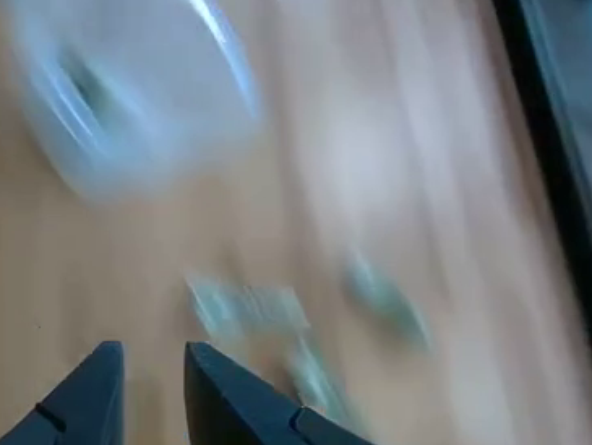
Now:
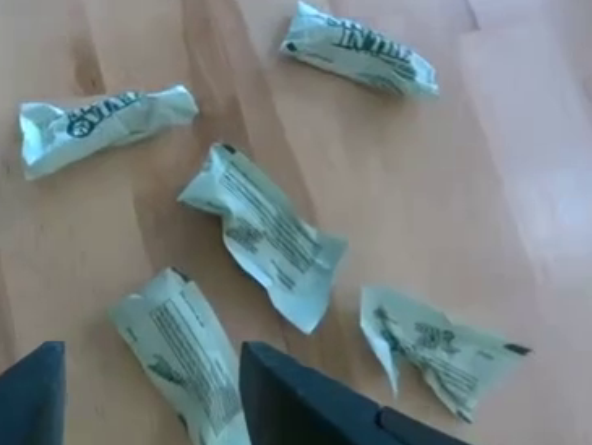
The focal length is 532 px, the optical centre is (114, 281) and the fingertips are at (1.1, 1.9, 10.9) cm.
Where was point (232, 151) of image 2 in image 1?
[310, 341]
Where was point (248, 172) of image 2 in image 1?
[321, 359]
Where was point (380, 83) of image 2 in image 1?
[395, 322]
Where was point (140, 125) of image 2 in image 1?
[269, 311]
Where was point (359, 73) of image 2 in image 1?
[387, 315]
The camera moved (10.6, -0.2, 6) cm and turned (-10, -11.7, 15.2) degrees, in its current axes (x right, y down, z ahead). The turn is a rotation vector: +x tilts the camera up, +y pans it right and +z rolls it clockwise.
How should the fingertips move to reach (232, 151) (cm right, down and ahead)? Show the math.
Same point in image 1: (310, 341)
Lens distortion: small
Without the rotation = (310, 341) rotated by (10, 11.7, -15.2) degrees = (443, 175)
Disparity in x = 443 - 232 = 211 px
Pixels from centre = 443 - 114 = 329 px
Depth = (focal length · move right - pixels from centre · move ahead) / disparity = (532 · 10.6 - 329 · 6) / 211 = (5639.2 - 1974) / 211 = 3665.2 / 211 = 17.4 cm
Right of the camera = (x - centre x) · depth / focal length = (232 - 114) · 17.4 / 532 = 3.9 cm
Down from the camera = (y - centre y) · depth / focal length = (151 - 281) · 17.4 / 532 = -4.3 cm
Offset = (right, down, depth) - fingertips = (3.9, -4.3, 17.4) - (1.1, 1.9, 10.9) = (2.8, -6.2, 6.5) cm
Between the fingers? no
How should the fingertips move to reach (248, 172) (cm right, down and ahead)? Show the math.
Same point in image 1: (321, 359)
Lens distortion: small
Without the rotation = (321, 359) rotated by (10, 11.7, -15.2) degrees = (460, 191)
Disparity in x = 460 - 248 = 212 px
Pixels from centre = 460 - 114 = 346 px
Depth = (focal length · move right - pixels from centre · move ahead) / disparity = (532 · 10.6 - 346 · 6) / 212 = (5639.2 - 2076) / 212 = 3563.2 / 212 = 16.8 cm
Right of the camera = (x - centre x) · depth / focal length = (248 - 114) · 16.8 / 532 = 4.2 cm
Down from the camera = (y - centre y) · depth / focal length = (172 - 281) · 16.8 / 532 = -3.4 cm
Offset = (right, down, depth) - fingertips = (4.2, -3.4, 16.8) - (1.1, 1.9, 10.9) = (3.1, -5.3, 5.9) cm
Between the fingers? no
